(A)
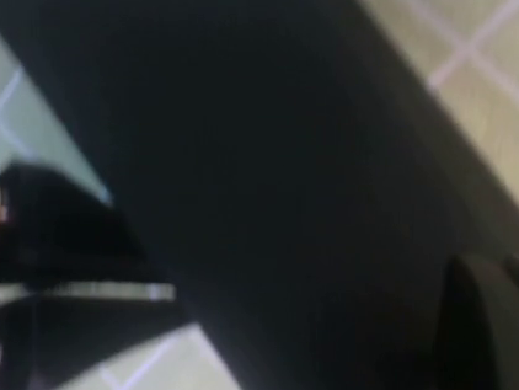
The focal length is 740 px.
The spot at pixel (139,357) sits 25 cm from the camera.
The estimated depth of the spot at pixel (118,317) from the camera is 18 cm.
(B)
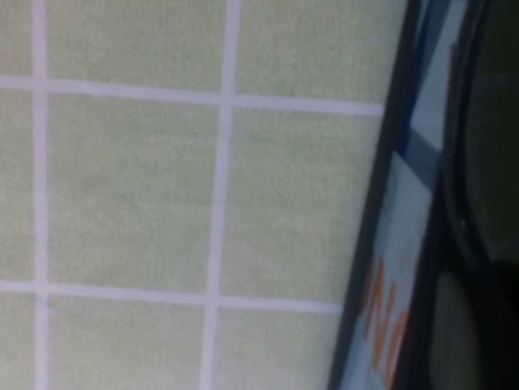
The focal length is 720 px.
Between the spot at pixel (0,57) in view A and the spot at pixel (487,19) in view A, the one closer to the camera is the spot at pixel (487,19) in view A.
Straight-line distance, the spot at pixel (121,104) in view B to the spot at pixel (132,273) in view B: 4 cm.
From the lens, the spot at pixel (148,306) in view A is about 18 cm away.
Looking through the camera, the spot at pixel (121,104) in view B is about 16 cm away.
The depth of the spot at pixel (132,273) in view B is 17 cm.
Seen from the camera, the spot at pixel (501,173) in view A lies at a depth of 18 cm.
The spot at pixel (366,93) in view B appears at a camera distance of 16 cm.
